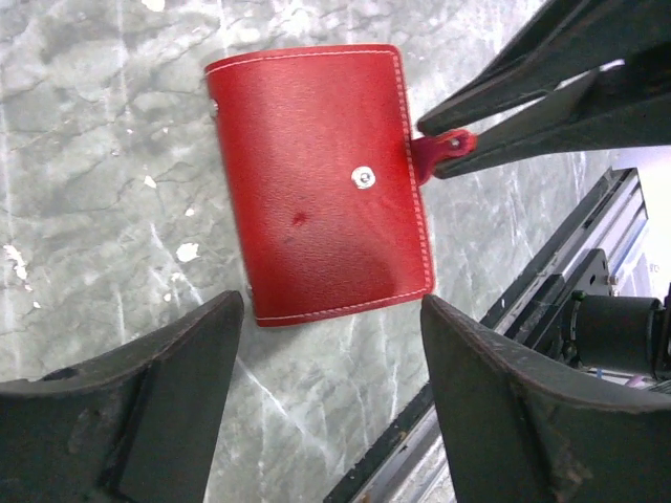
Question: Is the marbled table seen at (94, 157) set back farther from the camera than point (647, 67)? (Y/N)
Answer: Y

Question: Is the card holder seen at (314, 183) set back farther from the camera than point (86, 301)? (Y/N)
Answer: Y

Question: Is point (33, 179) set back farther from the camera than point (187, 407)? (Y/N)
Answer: Y

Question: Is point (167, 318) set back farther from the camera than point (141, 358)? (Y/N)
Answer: Y

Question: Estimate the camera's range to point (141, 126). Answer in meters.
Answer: Depth: 0.148 meters.

